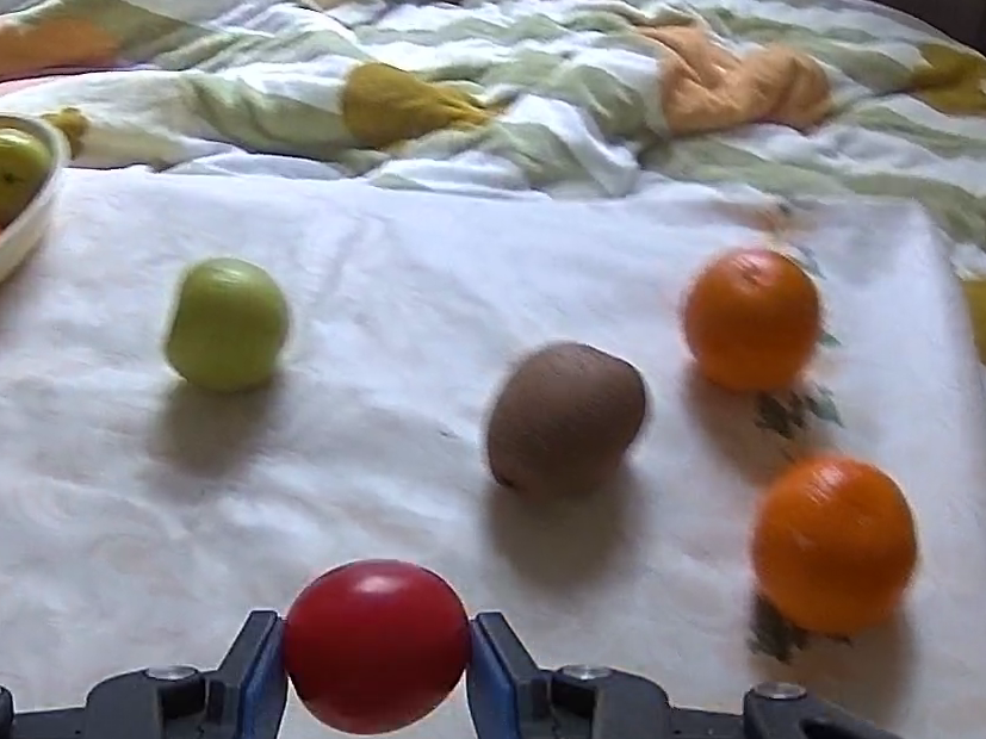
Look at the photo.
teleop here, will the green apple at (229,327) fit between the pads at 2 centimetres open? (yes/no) No
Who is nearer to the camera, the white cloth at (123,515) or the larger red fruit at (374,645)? The larger red fruit is in front.
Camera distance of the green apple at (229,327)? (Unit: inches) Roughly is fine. 13 inches.
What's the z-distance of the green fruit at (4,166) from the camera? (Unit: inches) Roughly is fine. Roughly 16 inches from the viewpoint.
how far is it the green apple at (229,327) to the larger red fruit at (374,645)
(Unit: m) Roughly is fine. It comes to 0.22 metres.
